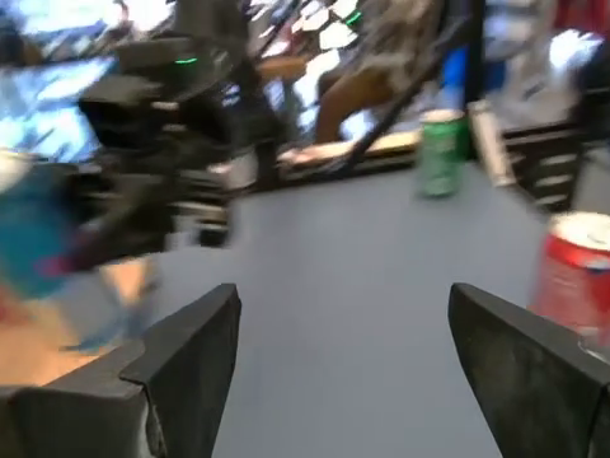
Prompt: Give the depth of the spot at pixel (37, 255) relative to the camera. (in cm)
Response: 29.4 centimetres

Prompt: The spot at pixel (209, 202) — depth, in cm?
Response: 30.2 centimetres

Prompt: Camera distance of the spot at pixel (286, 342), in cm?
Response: 43.4 centimetres

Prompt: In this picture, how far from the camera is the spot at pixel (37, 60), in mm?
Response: 3432 millimetres

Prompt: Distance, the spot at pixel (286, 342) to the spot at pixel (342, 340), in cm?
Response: 5.9 centimetres

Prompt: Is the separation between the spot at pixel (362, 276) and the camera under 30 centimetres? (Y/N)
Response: N

